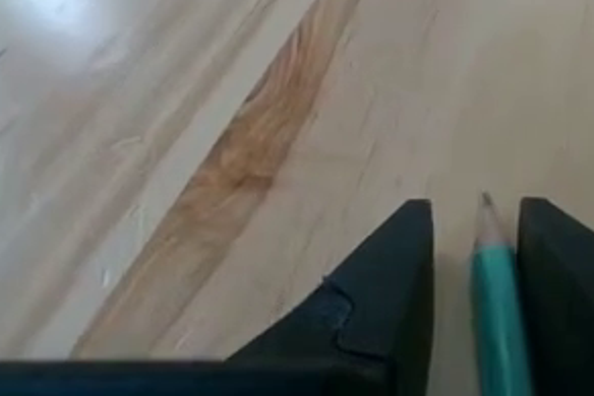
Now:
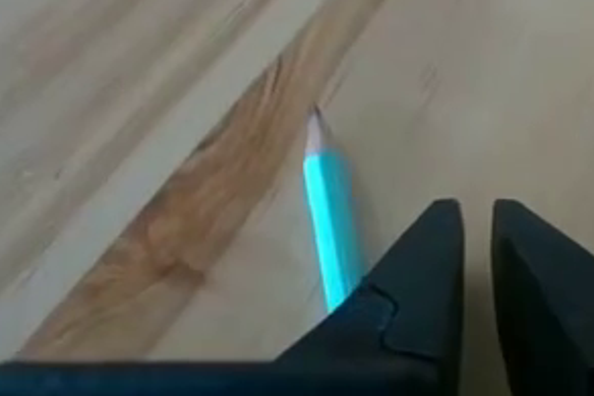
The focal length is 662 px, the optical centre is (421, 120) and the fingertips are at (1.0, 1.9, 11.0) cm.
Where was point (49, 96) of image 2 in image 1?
[128, 88]
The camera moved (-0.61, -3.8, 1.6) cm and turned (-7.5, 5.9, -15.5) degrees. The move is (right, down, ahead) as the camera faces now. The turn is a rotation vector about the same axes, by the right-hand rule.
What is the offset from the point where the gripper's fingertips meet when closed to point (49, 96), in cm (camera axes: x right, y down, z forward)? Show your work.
Match in image 1: (128, 88)
Lens distortion: small
With the camera's turn undone = (128, 88) rotated by (7.5, -5.9, 15.5) degrees = (68, -96)
Parallax in y = -96 - 96 = -192 px
Pixels from centre = -96 - 120 = -216 px
Depth = (focal length · move down - pixels from centre · move ahead) / parallax = (662 · (-3.8) - (-216) · 1.6) / (-192) = (-2515.6 - (-345.6)) / (-192) = -2170 / (-192) = 11.3 cm
Right of the camera = (x - centre x) · depth / focal length = (49 - 421) · 11.3 / 662 = -6.3 cm
Down from the camera = (y - centre y) · depth / focal length = (96 - 120) · 11.3 / 662 = -0.4 cm
From the fingertips = (right, down, depth) - fingertips = (-6.3, -0.4, 11.3) - (1.0, 1.9, 11.0) = (-7.3, -2.3, 0.3) cm
Would the fingertips close on that exact spot? no
